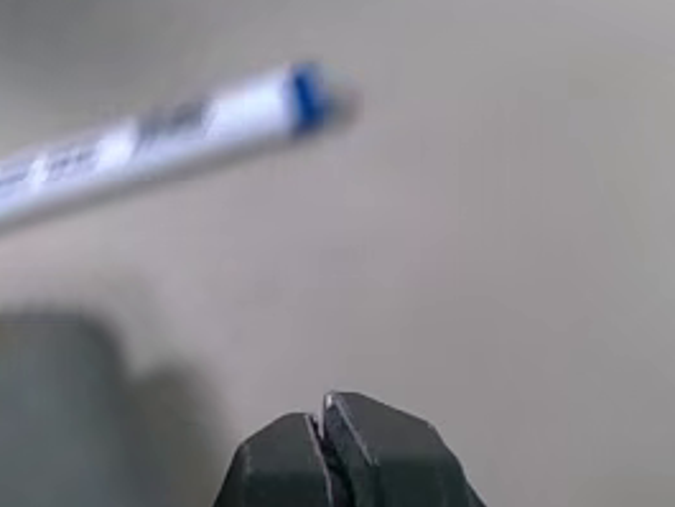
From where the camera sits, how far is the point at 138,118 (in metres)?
0.26

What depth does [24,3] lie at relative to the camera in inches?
11.45

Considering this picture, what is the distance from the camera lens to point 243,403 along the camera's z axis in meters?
0.20

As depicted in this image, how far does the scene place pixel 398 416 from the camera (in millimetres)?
90

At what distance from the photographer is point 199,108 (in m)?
0.23

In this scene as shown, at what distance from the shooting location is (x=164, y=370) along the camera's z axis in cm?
20.6

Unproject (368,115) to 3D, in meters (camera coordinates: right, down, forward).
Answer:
(0.006, -0.031, 0.242)

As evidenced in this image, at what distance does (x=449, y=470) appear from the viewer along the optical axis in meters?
0.08

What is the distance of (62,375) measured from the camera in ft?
0.57

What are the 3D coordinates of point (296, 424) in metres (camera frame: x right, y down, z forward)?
(-0.004, 0.015, 0.090)

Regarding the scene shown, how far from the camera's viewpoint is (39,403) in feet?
0.55

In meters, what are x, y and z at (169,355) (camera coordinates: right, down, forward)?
(-0.035, 0.021, 0.208)
